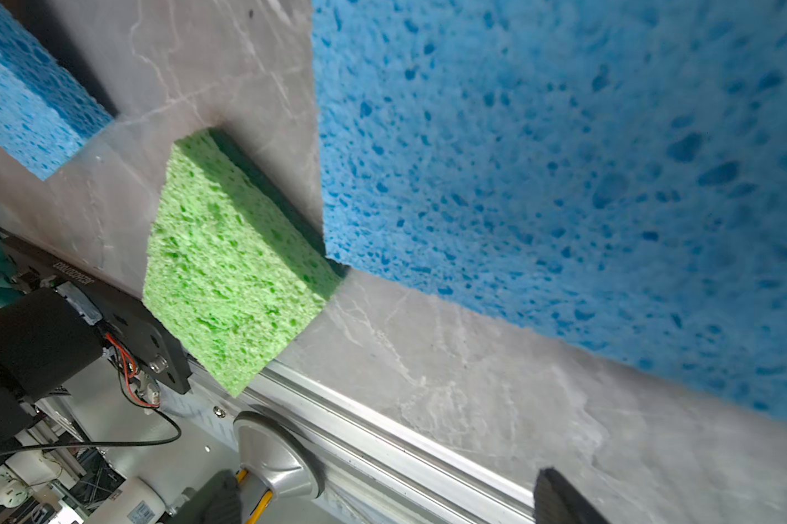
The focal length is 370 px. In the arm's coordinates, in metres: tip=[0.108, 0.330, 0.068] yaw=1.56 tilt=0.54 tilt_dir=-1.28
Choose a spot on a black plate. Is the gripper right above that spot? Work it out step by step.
Black plate: at (126, 314)
Where the gripper would land: (457, 347)
Gap right in the image: about -0.219 m
Gap up in the image: about -0.069 m (measured parallel to the ground, though from here the point appears above the landing spot)
Image right, in the arm's axes = (cos(yaw), sin(yaw)) = (cos(1.56), sin(1.56)) = (0.011, 1.000)
Image up, in the arm's axes = (-sin(yaw), cos(yaw)) = (-1.000, 0.011)
Move = gap right * image right + gap up * image up = -0.219 * (0.011, 1.000) + (-0.069) * (-1.000, 0.011) = (0.067, -0.220) m
New position = tip + move = (0.108, 0.330) + (0.067, -0.220) = (0.175, 0.110) m
Length of the move = sqrt(0.067^2 + (-0.220)^2) = 0.230 m
Lined up (within 0.02 m)? 0.230 >= 0.02, so no
